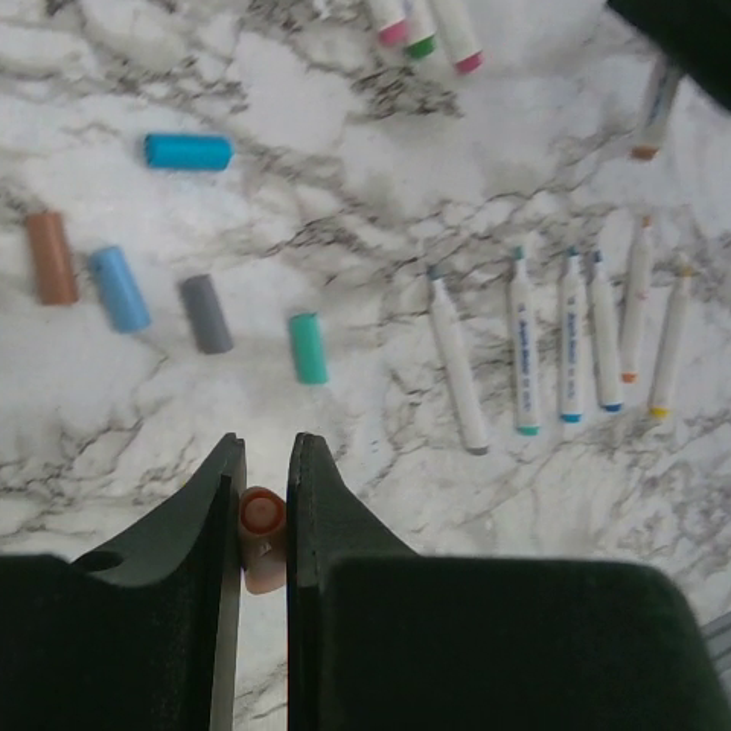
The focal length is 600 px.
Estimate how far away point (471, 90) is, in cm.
30.0
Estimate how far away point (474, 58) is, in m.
0.29
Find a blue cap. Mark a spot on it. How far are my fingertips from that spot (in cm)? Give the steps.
Where the fingertips would meet: at (272, 448), depth ≈ 14.9 cm
Blue cap: at (121, 296), depth ≈ 21.1 cm
Ahead = object depth − fingertip depth = 21.1 − 14.9 = 6.2 cm
Right of the fingertips ≈ -5.7 cm
Down from the fingertips ≈ -4.6 cm
Straight-line distance = √(ahead² + right² + down²) = √(6.2² + (-5.7)² + (-4.6)²) = 9.6 cm
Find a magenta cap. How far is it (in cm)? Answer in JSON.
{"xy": [472, 61], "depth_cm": 28.8}
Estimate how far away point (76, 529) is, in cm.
22.4
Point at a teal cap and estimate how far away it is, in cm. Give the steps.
Location: (303, 326)
Opposite edges: (303, 313), (313, 384)
Apparent size = √((313 − 303)² + (384 − 313)²) = 72 px
Real size ≈ 3.2 cm
Distance = focal length × real size / apparent size = 600 × 3.2 / 72 = 26.7 cm
